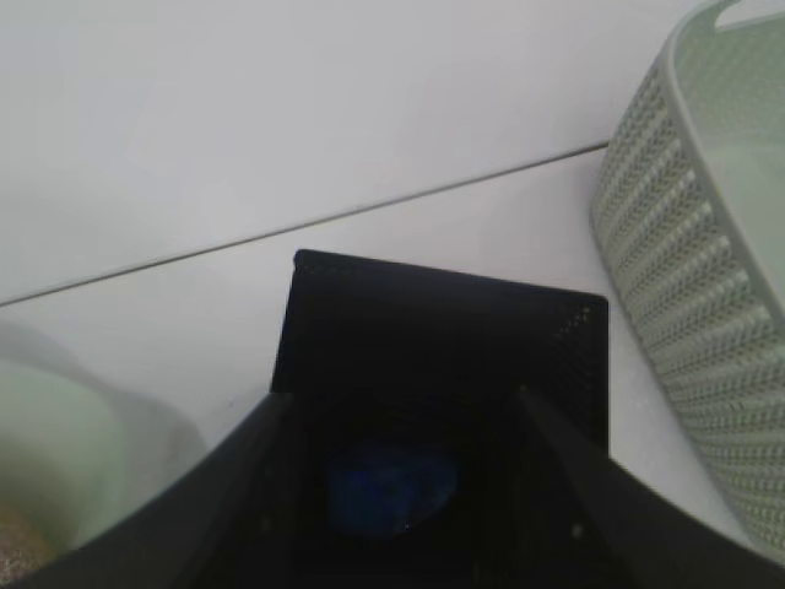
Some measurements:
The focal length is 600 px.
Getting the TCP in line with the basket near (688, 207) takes three inches to the right and one inch up.
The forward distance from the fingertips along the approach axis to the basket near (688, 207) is three inches.
